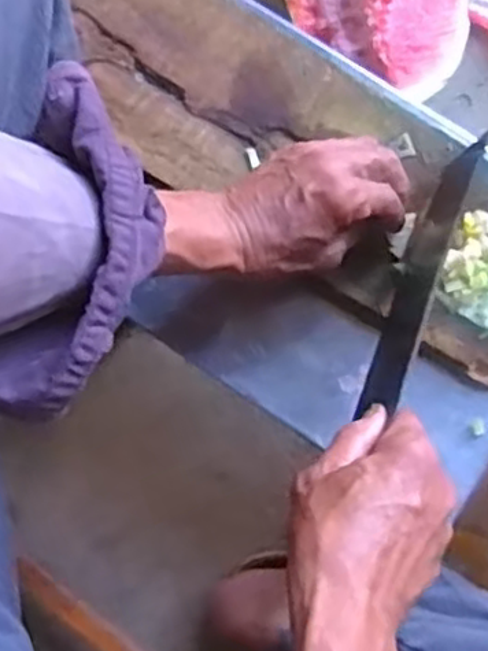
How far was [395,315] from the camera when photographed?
597 mm

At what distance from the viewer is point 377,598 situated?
40.2cm

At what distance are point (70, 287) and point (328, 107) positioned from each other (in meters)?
0.289

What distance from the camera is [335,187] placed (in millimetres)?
512

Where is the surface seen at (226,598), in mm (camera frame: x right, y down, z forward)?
(-13, 223, 730)

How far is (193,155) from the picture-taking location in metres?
0.616

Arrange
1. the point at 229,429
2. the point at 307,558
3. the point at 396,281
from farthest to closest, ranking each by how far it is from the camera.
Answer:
the point at 229,429
the point at 396,281
the point at 307,558

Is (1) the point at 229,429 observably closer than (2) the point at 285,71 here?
No

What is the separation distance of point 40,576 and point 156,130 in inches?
15.60

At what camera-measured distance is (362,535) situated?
41.0 centimetres

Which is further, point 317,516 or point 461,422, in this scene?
point 461,422

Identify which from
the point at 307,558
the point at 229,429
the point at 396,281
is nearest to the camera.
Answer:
the point at 307,558

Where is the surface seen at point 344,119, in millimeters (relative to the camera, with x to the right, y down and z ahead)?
(74, -150, 615)

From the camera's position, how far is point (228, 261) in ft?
1.678

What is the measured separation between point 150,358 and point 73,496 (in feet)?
0.491

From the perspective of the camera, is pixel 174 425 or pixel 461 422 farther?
pixel 174 425

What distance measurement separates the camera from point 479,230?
0.595 metres

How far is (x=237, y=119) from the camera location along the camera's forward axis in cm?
61.7

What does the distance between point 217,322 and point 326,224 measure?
6.06 inches

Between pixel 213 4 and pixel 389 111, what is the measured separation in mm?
156

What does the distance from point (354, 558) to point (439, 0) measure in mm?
555

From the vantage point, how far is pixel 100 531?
2.761 ft

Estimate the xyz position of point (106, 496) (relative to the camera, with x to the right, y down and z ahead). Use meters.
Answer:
(-0.130, 0.161, 0.844)
